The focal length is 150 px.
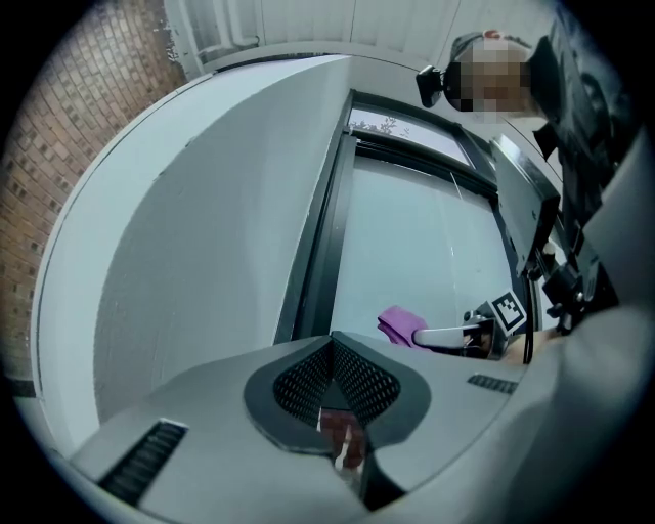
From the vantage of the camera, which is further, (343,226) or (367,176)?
(367,176)

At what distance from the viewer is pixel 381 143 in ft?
1.744

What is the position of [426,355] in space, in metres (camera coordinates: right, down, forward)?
(0.053, 0.051, 0.068)

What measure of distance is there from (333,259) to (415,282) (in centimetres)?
26.1

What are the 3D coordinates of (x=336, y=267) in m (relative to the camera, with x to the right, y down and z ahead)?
(0.016, 0.012, 0.336)

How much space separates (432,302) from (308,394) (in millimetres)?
450

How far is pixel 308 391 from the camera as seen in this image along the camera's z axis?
0.249 ft

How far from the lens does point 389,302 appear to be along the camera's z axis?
392 millimetres

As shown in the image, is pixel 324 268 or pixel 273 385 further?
pixel 324 268

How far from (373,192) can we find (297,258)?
1.304 ft

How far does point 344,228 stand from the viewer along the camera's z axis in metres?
0.369

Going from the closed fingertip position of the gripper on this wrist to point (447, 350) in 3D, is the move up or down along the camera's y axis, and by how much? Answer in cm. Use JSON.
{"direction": "down", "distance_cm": 8.0}

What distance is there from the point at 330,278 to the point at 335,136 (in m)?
0.562

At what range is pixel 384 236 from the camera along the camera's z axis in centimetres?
46.4

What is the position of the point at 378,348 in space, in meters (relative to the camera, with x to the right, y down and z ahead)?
(0.029, 0.051, 0.082)

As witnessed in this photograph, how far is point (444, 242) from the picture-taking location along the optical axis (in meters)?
0.471

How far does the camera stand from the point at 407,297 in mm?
398

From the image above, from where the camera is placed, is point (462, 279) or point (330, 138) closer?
point (462, 279)

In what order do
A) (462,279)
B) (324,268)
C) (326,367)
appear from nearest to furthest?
(326,367) < (324,268) < (462,279)

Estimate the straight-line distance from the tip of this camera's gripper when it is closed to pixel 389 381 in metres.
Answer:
0.056

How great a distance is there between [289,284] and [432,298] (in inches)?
15.79

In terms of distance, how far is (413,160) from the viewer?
54.2 centimetres

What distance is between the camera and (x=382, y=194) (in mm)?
529

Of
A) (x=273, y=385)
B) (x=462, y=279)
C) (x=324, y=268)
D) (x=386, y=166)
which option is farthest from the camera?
(x=386, y=166)

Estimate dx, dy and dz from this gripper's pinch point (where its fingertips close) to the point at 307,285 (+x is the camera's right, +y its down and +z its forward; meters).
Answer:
(-0.053, -0.005, 0.212)

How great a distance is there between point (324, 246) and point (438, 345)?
291mm

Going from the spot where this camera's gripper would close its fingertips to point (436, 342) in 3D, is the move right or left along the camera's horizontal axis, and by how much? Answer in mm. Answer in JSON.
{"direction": "right", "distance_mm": 154}
